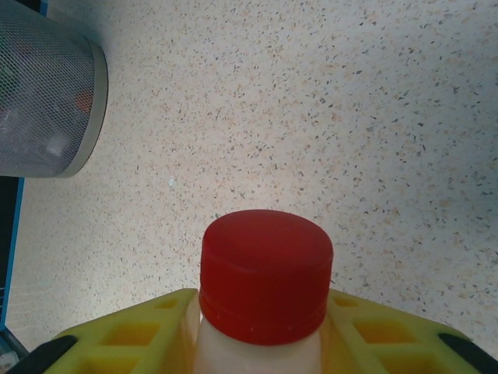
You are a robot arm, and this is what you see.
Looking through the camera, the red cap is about 6.7 cm away.
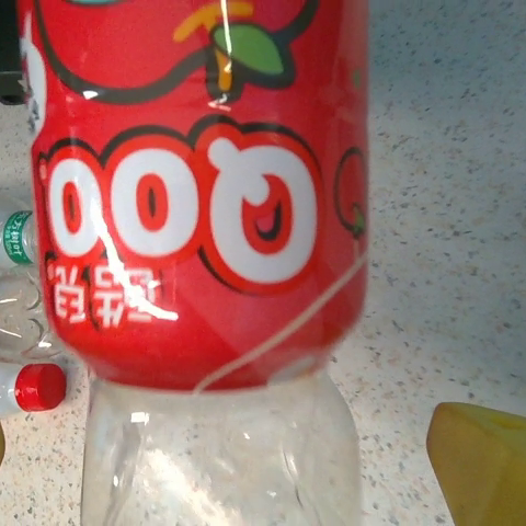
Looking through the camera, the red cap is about 27.0 cm away.
